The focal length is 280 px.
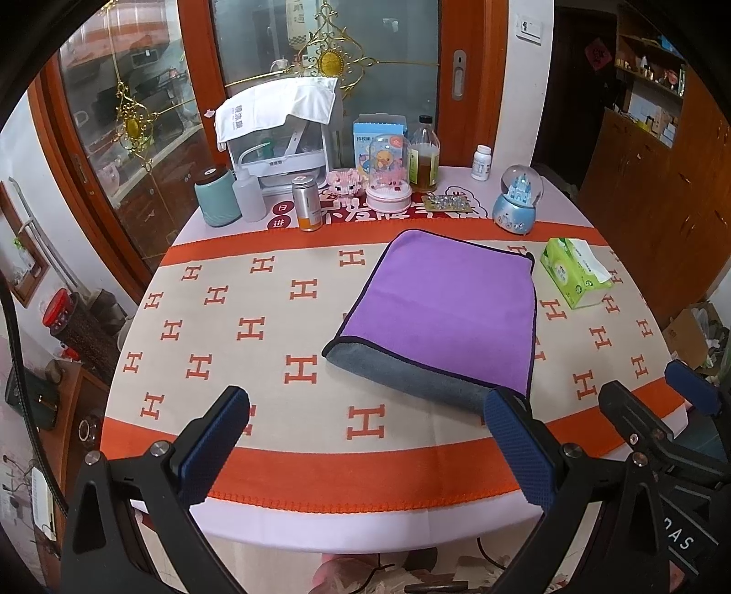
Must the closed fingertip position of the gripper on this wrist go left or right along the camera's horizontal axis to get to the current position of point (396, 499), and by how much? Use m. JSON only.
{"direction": "right", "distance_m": 0.039}

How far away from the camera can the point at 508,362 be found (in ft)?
1.202

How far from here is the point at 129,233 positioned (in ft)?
2.986

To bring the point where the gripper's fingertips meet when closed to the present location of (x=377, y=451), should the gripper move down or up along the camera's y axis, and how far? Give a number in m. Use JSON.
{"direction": "down", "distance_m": 0.137}

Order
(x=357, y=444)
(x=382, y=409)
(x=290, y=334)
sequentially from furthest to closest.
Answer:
(x=290, y=334), (x=382, y=409), (x=357, y=444)

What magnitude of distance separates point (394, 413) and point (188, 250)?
583 millimetres

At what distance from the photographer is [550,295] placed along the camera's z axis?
442mm

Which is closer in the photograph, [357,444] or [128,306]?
[357,444]

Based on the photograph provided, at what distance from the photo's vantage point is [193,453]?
2.61 inches

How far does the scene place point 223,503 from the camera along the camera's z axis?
0.263 m

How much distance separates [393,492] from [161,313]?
20.28 inches

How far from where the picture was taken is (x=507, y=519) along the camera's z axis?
0.784 feet

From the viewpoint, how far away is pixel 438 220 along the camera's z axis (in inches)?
22.79

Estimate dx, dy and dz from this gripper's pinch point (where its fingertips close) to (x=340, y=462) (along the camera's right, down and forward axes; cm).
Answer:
(-2.8, 15.0, 17.3)

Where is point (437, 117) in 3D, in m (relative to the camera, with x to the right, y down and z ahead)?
(0.216, -0.562, 0.665)

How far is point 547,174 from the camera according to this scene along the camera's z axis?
2379 mm

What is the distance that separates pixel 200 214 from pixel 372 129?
516mm

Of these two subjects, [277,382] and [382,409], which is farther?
[277,382]

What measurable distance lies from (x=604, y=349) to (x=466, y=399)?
0.305 m

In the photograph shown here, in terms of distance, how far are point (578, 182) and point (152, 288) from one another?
344.3cm

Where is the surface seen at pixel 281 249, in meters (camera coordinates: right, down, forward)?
(-0.166, -0.120, 0.542)

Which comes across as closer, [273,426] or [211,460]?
[211,460]

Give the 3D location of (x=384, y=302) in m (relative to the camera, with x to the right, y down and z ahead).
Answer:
(0.032, -0.011, 0.441)

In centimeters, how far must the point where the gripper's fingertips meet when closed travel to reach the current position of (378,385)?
24.4

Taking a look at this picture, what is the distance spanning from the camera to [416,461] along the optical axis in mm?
300

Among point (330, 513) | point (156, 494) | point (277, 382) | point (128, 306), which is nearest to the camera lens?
point (156, 494)

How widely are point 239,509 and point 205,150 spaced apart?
3.274 ft
